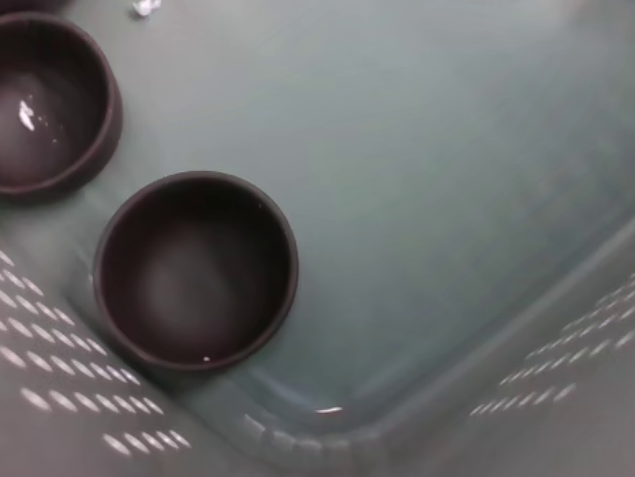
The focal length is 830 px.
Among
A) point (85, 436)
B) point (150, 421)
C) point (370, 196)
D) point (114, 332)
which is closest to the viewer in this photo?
point (85, 436)

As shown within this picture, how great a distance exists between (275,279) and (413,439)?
51 mm

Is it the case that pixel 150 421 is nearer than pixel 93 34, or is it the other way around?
pixel 150 421

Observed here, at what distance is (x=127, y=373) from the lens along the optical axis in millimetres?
188

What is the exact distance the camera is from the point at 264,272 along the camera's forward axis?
21.4cm

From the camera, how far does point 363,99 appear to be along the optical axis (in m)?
0.23

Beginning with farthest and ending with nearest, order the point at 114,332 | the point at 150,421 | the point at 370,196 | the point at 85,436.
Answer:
1. the point at 370,196
2. the point at 114,332
3. the point at 150,421
4. the point at 85,436

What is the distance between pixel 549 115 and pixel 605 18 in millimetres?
35

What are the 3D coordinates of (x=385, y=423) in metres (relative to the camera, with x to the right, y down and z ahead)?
(0.017, 0.046, 0.211)

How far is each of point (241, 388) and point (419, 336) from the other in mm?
48

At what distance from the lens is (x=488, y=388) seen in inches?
8.13

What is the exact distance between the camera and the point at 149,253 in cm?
21.4

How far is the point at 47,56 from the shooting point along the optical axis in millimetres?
225

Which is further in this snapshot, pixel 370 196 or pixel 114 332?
pixel 370 196

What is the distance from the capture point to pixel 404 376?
0.706 ft

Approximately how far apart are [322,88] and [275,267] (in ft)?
0.19

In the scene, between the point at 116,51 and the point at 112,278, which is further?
the point at 116,51

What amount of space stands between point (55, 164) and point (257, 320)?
2.82 inches

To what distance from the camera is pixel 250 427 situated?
0.692 feet

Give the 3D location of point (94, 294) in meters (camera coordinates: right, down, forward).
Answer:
(-0.052, 0.013, 0.197)

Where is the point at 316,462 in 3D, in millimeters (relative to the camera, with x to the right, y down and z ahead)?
(0, 55, 207)

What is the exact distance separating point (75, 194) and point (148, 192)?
36 millimetres

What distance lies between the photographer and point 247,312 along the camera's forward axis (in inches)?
8.43
